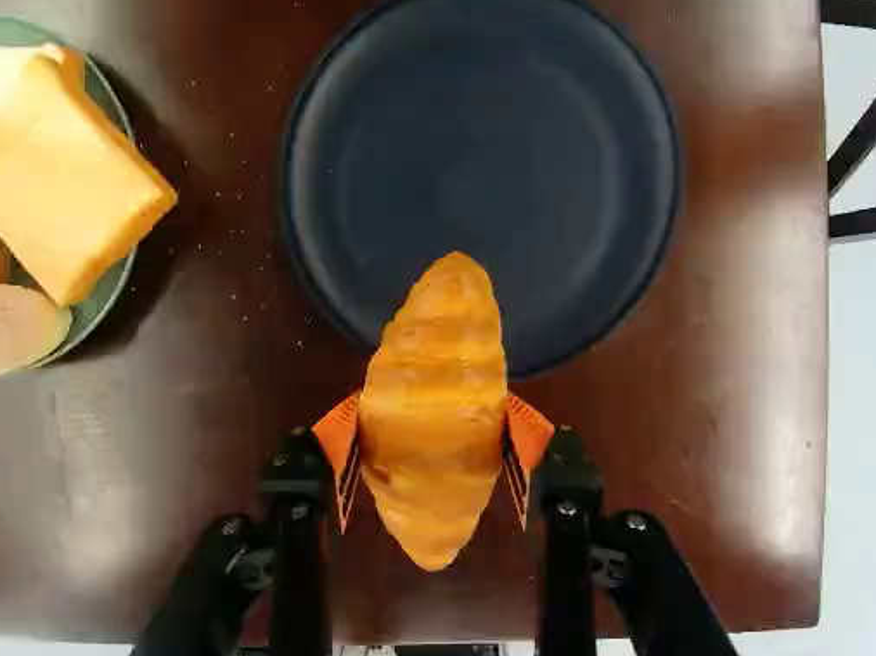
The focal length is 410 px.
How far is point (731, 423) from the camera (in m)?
0.285
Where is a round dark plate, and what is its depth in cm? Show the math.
Position in the image: (482, 120)
Opposite edges: (290, 130), (674, 210)
Size in pixels = sqrt((674 - 290)^2 + (210 - 130)^2) = 392 px
Physical size: about 25.3 cm
Depth = focal length * physical size / size in pixels = 410 * 25.3 / 392 = 26.5 cm
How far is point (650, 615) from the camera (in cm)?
10.1
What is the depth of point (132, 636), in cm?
32.7
